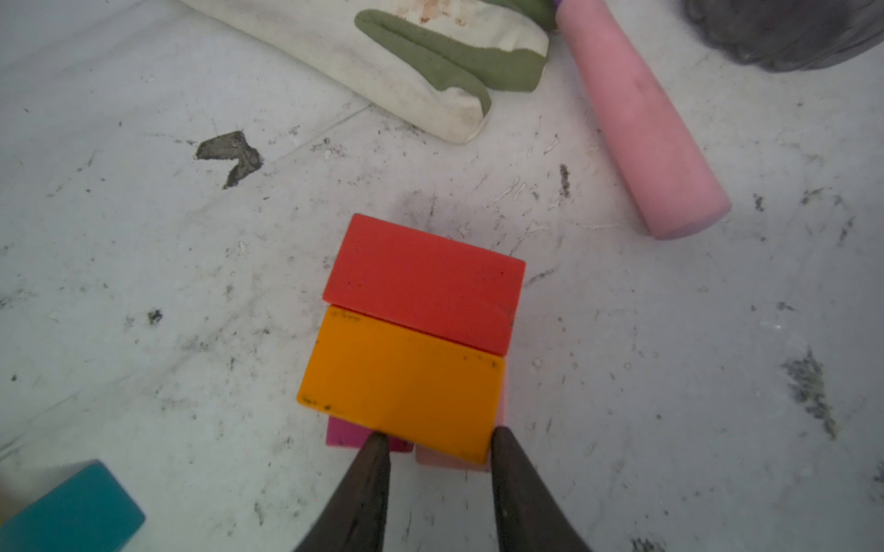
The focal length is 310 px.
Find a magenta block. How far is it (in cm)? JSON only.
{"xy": [345, 435], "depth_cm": 10.1}
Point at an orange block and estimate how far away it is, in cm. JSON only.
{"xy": [401, 382], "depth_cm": 9.2}
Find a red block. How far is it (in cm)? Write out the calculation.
Position in the image: (423, 282)
Edges: (337, 255), (516, 310)
Apparent size = √((516 - 337)² + (310 - 255)²) = 187 px
Actual size ≈ 5.9 cm
Depth = focal length · actual size / apparent size = 310 · 5.9 / 187 = 9.8 cm
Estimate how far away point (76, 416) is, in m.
0.119
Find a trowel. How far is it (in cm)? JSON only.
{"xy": [640, 129], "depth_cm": 11.7}
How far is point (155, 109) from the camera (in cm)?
15.2
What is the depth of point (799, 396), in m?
0.117
